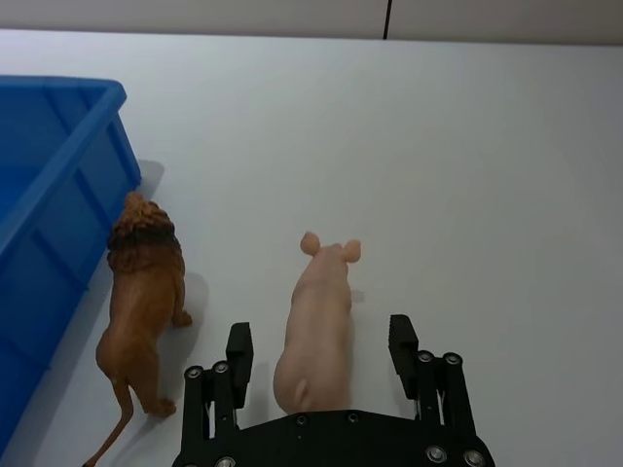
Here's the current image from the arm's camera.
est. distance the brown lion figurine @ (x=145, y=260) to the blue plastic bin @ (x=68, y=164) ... 7.3 cm.
